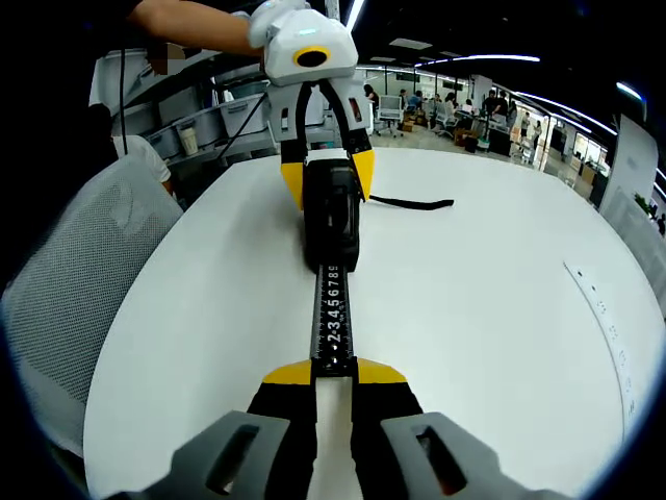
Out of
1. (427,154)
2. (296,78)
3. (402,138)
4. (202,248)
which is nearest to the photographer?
(296,78)

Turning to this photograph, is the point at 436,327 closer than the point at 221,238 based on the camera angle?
Yes

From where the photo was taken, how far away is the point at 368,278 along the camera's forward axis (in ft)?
0.612

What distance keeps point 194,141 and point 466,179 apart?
4.154 ft

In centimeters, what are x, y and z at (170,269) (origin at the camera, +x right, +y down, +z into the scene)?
(-19.8, 1.4, 20.8)

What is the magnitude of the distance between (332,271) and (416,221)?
0.134 m

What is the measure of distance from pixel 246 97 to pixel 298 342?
1.266 m

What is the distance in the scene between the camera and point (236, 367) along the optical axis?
5.10 inches

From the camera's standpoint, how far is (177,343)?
14.0cm

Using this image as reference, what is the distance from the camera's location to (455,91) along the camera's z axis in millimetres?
3969

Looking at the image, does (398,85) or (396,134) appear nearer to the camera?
(396,134)

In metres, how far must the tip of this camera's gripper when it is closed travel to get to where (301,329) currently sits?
0.042

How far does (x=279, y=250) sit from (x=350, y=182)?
10.5 centimetres

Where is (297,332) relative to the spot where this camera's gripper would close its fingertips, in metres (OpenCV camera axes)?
(-0.033, -0.007, 0.026)

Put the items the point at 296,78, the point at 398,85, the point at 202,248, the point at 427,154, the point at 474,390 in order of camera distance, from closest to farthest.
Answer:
the point at 474,390 → the point at 296,78 → the point at 202,248 → the point at 427,154 → the point at 398,85

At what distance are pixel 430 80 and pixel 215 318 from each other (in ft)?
21.785

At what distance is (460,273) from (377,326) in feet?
0.325

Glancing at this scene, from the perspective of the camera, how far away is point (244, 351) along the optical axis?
0.457ft

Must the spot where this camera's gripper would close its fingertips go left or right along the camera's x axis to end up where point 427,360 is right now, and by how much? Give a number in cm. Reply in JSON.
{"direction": "right", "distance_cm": 5.7}

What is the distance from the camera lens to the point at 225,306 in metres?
0.169

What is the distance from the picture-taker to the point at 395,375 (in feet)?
0.273

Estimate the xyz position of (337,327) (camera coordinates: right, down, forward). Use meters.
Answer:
(0.001, 0.046, 0.139)

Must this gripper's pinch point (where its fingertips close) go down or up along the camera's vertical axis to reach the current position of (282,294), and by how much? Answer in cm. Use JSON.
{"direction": "up", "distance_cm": 3.1}

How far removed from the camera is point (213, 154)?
88.8 cm

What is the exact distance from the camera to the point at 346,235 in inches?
6.69

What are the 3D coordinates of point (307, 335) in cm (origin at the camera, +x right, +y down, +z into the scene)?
(-2.1, 5.6, 14.9)

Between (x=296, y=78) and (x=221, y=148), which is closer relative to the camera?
(x=296, y=78)
